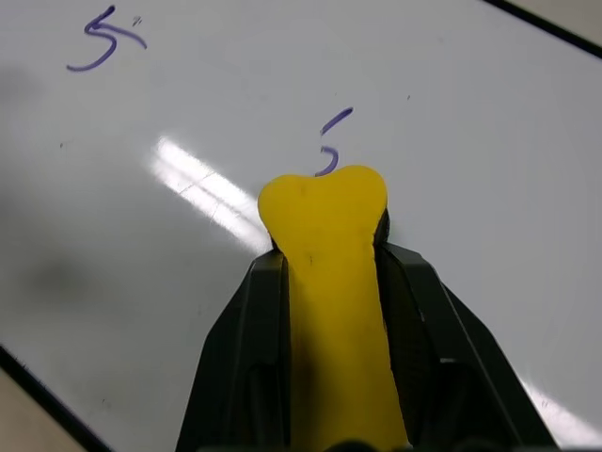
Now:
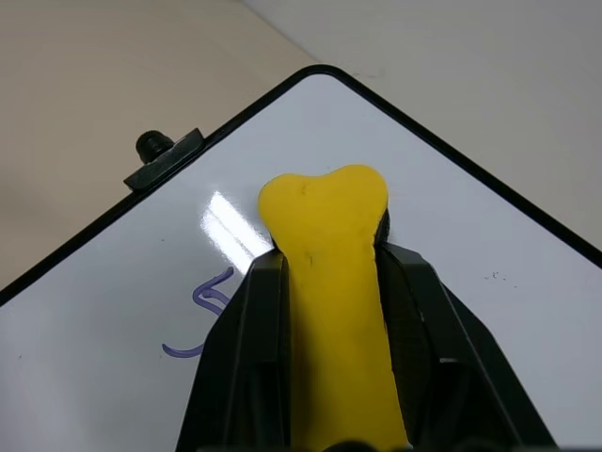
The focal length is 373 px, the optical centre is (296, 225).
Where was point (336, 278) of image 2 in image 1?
moved
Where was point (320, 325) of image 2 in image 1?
moved
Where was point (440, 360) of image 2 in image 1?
on the gripper
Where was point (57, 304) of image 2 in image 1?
out of view
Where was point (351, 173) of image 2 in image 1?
moved
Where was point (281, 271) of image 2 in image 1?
on the gripper
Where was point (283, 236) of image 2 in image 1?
moved
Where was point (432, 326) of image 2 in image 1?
on the gripper
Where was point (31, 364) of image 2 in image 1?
out of view
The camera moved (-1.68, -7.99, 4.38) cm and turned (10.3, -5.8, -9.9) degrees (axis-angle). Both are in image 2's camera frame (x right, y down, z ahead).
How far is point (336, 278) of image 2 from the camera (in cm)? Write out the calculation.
Match in image 1: it moved, so can't triangulate
Depth by eye ~ 9.2 cm
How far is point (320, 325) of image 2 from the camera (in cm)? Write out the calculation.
Match in image 1: it moved, so can't triangulate
Depth by eye ~ 9.0 cm
